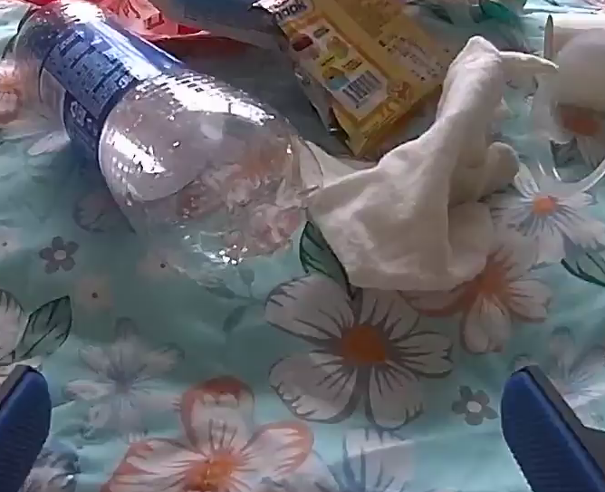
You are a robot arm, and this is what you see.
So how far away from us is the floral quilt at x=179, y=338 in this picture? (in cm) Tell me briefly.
The depth of the floral quilt at x=179, y=338 is 22.5 cm.

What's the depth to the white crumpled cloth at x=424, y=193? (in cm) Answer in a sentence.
The distance between the lens and the white crumpled cloth at x=424, y=193 is 20.2 cm.

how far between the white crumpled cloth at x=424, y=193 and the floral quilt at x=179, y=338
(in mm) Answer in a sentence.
Going straight from the white crumpled cloth at x=424, y=193 to the floral quilt at x=179, y=338 covers 114 mm.

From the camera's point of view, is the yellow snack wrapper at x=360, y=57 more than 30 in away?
No.

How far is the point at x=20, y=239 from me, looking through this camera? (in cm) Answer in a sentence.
The range from the camera to the point at x=20, y=239 is 24.5 cm.

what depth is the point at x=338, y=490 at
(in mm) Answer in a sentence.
The range from the camera to the point at x=338, y=490 is 180 mm.

